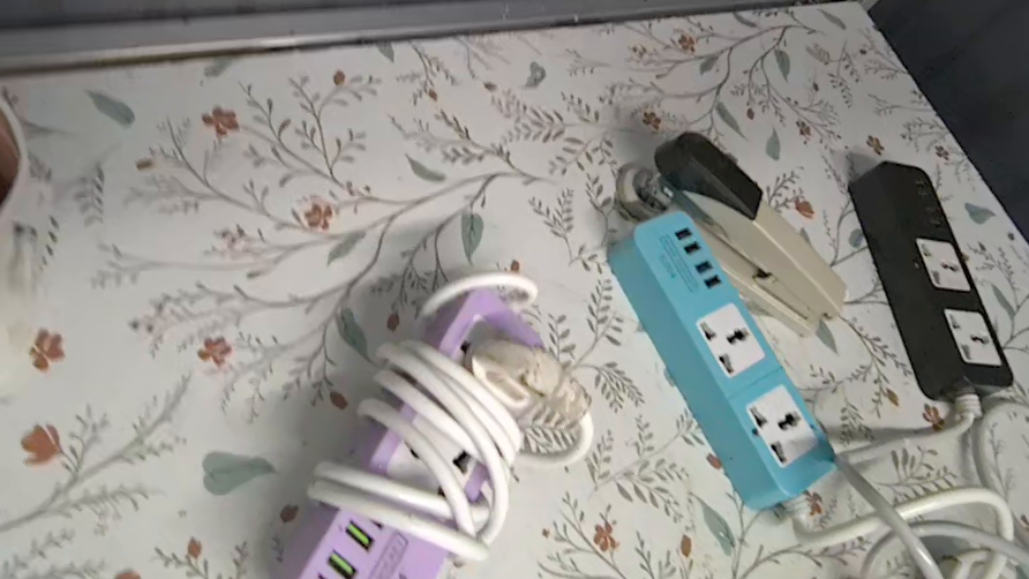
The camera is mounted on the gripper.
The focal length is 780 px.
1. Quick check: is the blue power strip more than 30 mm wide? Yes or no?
Yes.
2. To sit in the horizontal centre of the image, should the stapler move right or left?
left
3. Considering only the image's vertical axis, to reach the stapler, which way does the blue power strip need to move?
up
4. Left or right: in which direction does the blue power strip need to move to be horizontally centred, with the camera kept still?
left
